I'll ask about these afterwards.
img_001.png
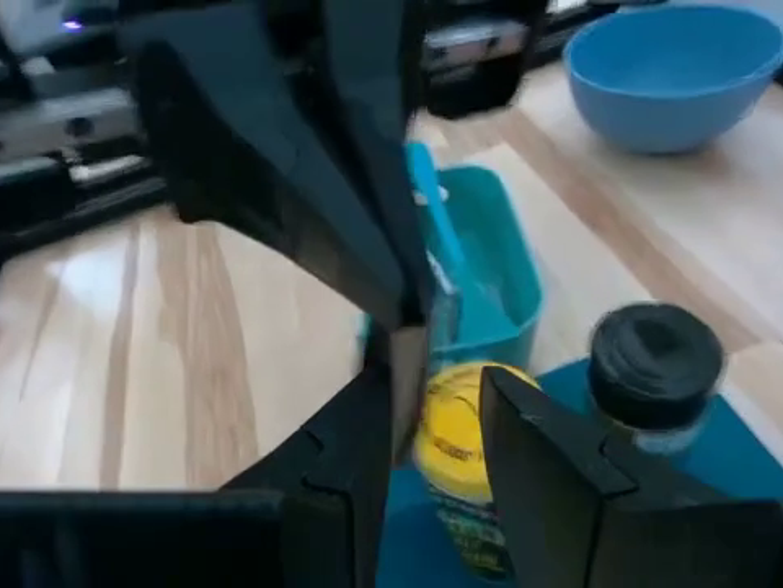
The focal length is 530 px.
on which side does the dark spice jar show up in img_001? Right.
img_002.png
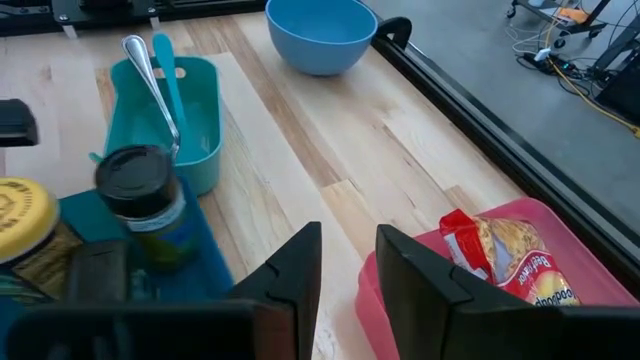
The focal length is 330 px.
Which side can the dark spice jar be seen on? Left.
